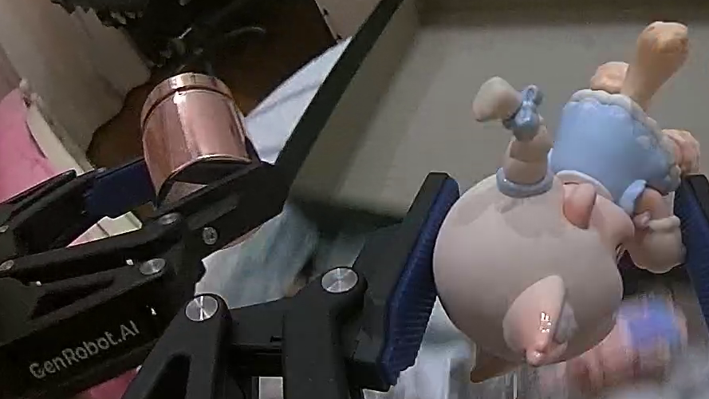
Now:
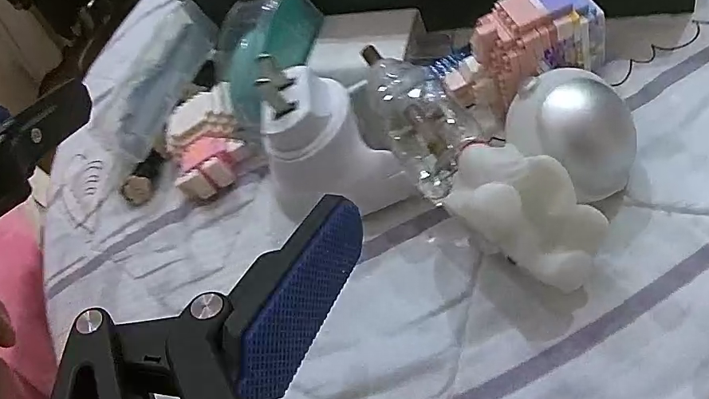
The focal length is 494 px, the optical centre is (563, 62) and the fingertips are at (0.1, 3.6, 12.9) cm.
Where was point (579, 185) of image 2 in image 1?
out of view
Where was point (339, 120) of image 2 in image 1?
out of view
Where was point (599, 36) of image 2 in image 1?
[680, 345]
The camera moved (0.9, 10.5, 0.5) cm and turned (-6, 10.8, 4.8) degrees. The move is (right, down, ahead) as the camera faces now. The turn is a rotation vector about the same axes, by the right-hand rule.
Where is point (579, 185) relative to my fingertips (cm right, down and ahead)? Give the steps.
In image 1: out of view, so can't triangulate
Depth by eye ≈ 14.4 cm
Right of the camera = (x − centre x) × depth ÷ focal length = (579 − 563) × 14.4 ÷ 494 = 0.5 cm
Down from the camera = (y − centre y) × depth ÷ focal length = (185 − 62) × 14.4 ÷ 494 = 3.6 cm
Offset = (right, down, depth) − fingertips = (0.5, 3.6, 14.4) − (0.1, 3.6, 12.9) = (0.4, 0.0, 1.5) cm
If I closed now, would that point be between the fingertips? maybe
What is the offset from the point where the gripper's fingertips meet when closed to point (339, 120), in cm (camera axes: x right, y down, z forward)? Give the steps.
In image 1: out of view, so can't triangulate
Depth by eye ≈ 15.3 cm
Right of the camera ≈ -7.6 cm
Down from the camera ≈ 1.9 cm
Offset = (right, down, depth) − fingertips = (-7.6, 1.9, 15.3) − (0.1, 3.6, 12.9) = (-7.7, -1.7, 2.4) cm
If I closed now, would that point be between the fingertips? no
